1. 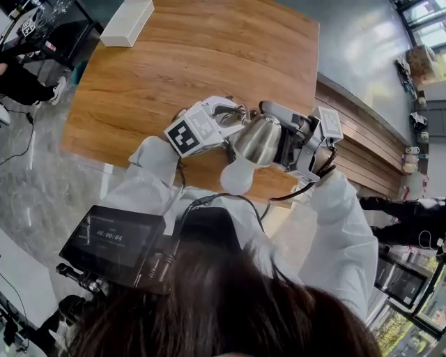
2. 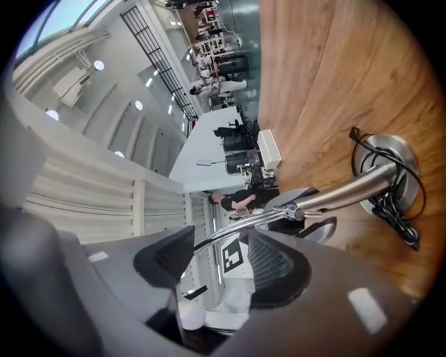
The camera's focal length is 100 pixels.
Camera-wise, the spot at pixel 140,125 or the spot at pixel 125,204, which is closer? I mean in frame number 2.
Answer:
The spot at pixel 125,204.
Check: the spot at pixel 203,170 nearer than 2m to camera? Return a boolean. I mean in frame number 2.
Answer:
false
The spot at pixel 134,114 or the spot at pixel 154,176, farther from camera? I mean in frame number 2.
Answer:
The spot at pixel 134,114 sits farther back.
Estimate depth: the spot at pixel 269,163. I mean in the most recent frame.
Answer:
Depth: 0.65m.
